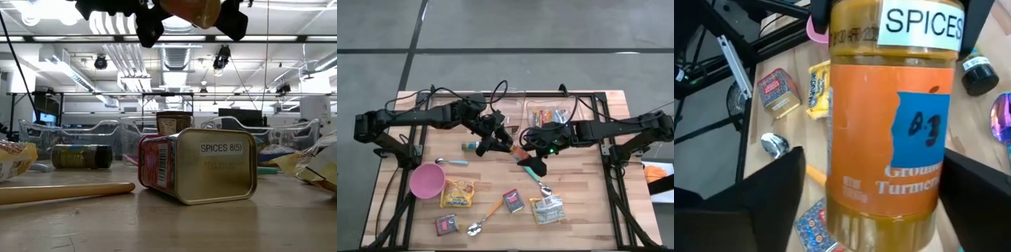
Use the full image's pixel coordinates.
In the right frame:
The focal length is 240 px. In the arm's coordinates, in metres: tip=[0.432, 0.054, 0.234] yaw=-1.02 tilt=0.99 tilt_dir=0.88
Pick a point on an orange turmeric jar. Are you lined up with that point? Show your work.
Orange turmeric jar: pixel (891, 120)
Spot straight below the gripper: (873, 159)
Offset right in the image ≈ 0.019 m
Offset up in the image ≈ -0.003 m
Image right, in the arm's axes = (cos(yaw), sin(yaw)) = (cos(-1.02), sin(-1.02)) = (0.523, -0.852)
Image up, in the arm's axes = (-sin(yaw), cos(yaw)) = (0.852, 0.523)
Move = offset right * image right + offset up * image up = 0.019 * (0.523, -0.852) + (-0.003) * (0.852, 0.523) = (0.007, -0.018) m
New position = tip + move = (0.432, 0.054) + (0.007, -0.018) = (0.439, 0.036) m
Length of the move = sqrt(0.007^2 + (-0.018)^2) = 0.019 m
Lined up (within 0.02 m)? 0.019 < 0.02, so yes
